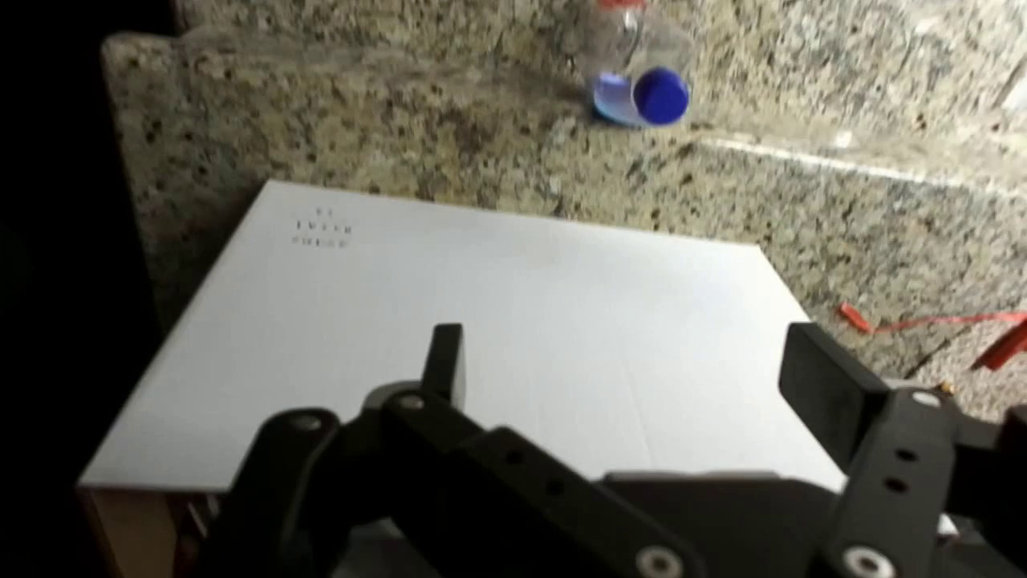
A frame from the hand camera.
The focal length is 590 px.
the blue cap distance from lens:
13.6in.
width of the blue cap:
1.1in.
